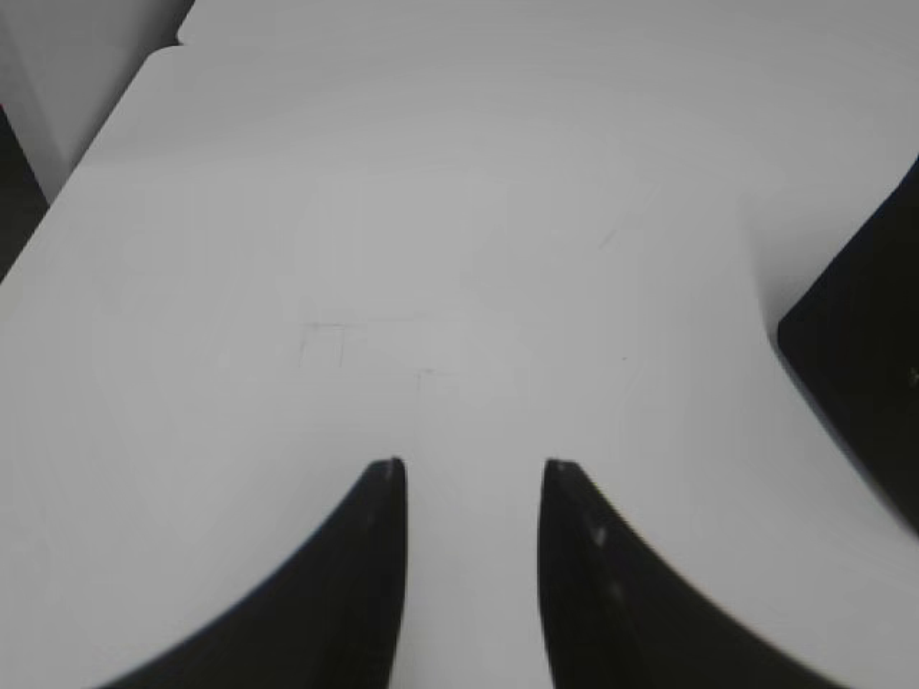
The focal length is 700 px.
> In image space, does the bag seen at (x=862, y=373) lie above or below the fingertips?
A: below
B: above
B
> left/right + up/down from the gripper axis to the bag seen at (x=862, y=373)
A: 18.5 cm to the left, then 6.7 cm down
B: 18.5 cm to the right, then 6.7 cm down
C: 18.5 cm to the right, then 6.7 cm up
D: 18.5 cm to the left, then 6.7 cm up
B
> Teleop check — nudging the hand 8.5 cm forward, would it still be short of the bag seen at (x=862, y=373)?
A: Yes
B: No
A
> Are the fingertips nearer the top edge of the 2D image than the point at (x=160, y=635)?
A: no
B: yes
B
